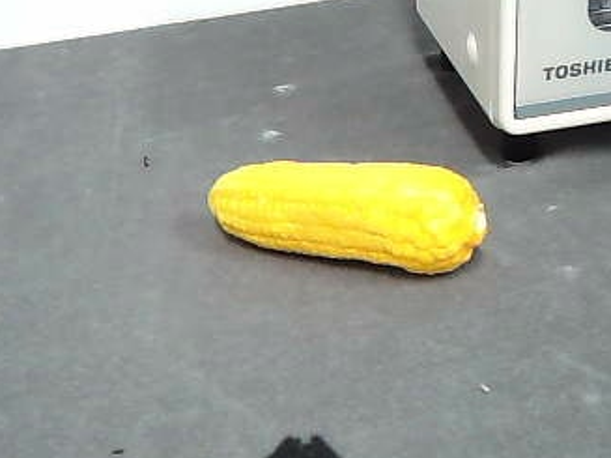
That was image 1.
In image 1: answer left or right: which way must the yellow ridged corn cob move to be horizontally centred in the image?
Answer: left
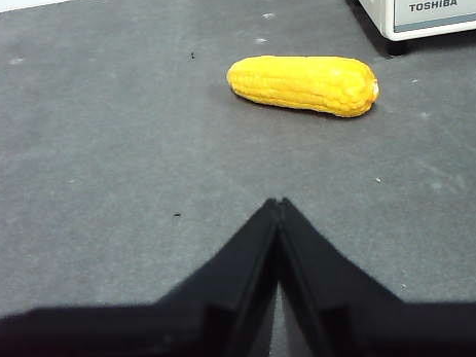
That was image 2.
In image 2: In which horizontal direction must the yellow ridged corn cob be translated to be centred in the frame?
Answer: left
